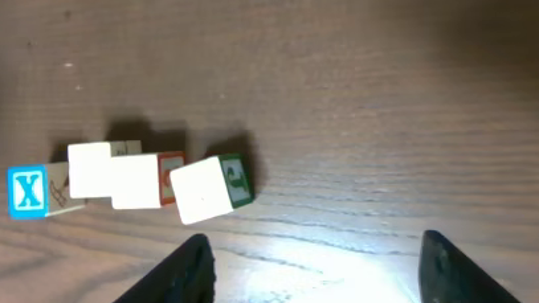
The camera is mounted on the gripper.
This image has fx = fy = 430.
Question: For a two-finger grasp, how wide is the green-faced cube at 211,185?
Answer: Around 0.040 metres

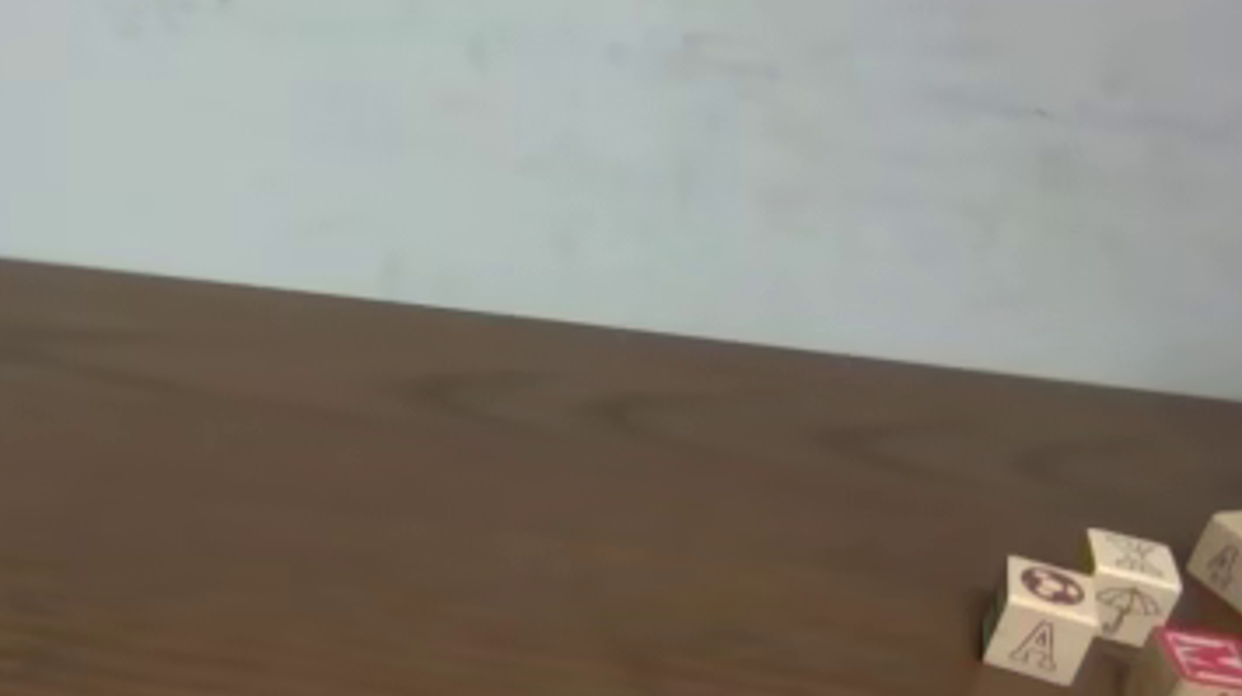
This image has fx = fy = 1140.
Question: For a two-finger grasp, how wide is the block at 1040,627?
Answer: Around 0.031 metres

